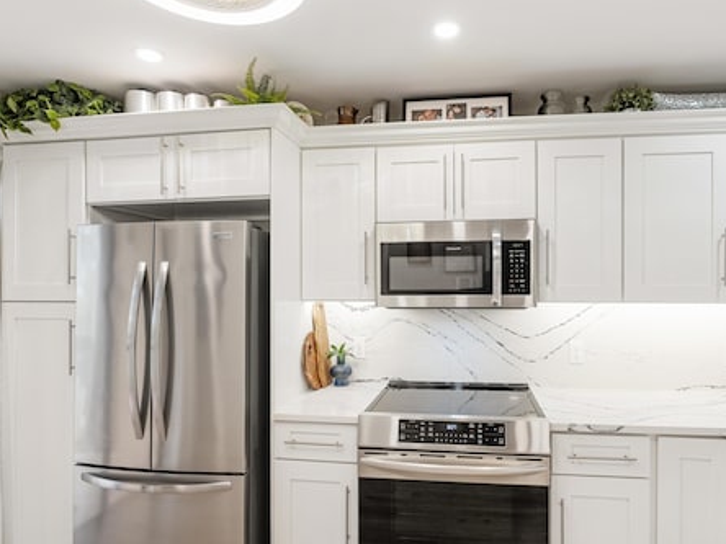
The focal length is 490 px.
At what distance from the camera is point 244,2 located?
127 centimetres

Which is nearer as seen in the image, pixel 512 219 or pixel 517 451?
pixel 517 451

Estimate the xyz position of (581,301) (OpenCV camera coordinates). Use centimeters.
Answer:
(107, 14, 228)

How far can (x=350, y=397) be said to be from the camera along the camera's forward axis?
8.23 ft

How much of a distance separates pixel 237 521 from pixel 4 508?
1324 mm

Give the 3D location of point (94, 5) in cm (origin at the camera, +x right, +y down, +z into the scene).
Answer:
(-96, -96, 190)

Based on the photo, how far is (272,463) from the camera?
88.9 inches

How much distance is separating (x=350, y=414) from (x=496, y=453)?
0.66m

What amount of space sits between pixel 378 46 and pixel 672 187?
1509mm

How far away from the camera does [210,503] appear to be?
2.14 m

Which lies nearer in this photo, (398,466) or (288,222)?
(398,466)

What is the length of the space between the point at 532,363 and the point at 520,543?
953mm

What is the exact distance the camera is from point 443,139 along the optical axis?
2.43m

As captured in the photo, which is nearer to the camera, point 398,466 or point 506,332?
point 398,466

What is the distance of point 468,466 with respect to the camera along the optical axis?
1.97 metres

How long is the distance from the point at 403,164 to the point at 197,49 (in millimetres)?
1035

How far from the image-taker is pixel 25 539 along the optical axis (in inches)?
102

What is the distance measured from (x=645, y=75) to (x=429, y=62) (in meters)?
1.04

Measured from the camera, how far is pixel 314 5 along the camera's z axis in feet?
5.97

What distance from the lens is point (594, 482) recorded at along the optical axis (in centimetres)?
190

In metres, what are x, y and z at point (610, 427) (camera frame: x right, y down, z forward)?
(1.02, 0.64, 1.88)
